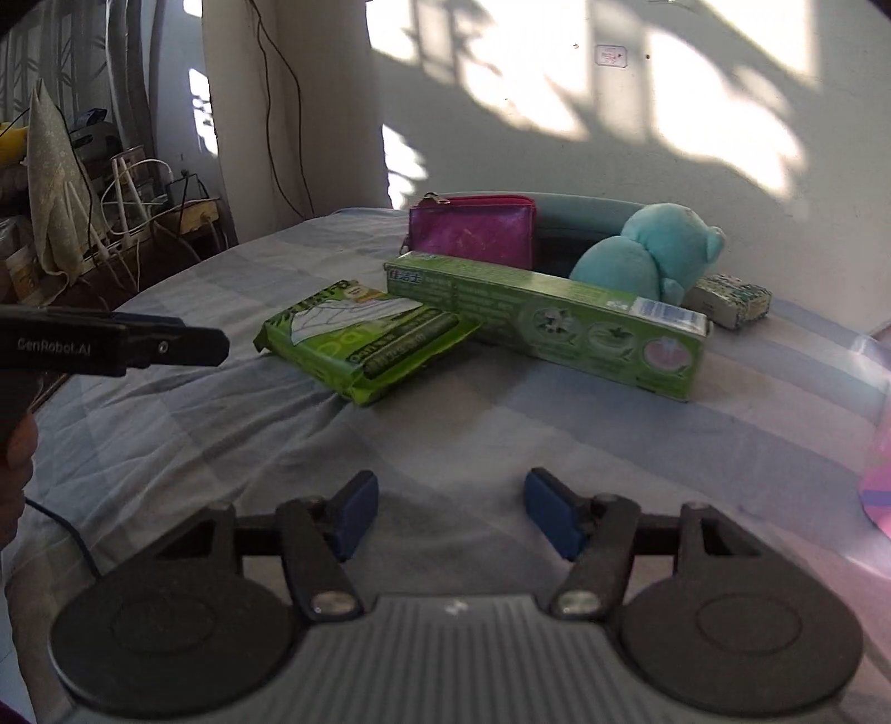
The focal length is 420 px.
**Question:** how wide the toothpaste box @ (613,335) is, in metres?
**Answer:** 0.047m

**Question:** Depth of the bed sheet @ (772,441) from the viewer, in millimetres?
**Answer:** 165mm

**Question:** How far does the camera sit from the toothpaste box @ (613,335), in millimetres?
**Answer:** 201mm

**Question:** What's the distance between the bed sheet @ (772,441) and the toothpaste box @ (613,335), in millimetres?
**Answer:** 103mm

